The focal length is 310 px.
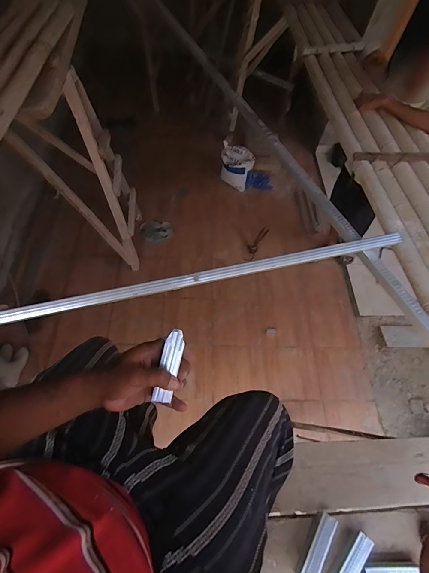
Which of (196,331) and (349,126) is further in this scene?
(196,331)

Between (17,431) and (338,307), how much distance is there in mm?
2393

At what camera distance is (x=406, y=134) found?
1362 millimetres

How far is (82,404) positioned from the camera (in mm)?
425

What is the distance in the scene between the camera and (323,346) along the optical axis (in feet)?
7.526

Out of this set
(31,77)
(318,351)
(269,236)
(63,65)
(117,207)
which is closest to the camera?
(31,77)

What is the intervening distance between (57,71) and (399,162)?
4.979 feet

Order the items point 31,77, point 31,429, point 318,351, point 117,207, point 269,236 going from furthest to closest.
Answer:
point 269,236, point 318,351, point 117,207, point 31,77, point 31,429

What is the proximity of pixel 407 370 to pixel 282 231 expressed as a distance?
1.467 meters

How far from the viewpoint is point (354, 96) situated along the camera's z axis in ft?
4.903

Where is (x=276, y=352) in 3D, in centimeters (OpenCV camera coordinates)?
(45.3, 48.1, 224.3)

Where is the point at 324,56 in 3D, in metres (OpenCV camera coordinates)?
(0.588, -1.224, 1.634)

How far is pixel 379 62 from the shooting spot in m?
1.574

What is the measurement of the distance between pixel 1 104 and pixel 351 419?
98.56 inches

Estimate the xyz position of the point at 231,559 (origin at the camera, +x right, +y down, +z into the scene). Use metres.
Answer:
(0.024, 0.381, 0.430)

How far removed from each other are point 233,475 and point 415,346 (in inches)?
89.69

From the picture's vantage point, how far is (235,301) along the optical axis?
8.048ft

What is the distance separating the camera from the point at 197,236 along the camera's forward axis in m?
2.695

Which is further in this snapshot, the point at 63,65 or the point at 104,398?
the point at 63,65

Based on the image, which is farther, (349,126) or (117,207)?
(117,207)

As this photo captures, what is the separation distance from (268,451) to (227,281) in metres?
1.973

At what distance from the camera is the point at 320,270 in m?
2.575

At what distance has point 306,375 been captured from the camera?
219.1 cm
